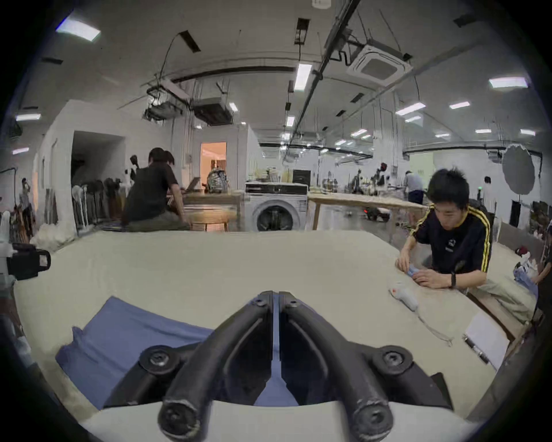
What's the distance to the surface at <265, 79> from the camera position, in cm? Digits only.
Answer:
509.5
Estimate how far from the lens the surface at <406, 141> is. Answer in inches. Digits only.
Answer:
201.2
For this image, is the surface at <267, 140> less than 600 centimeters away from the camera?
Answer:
No
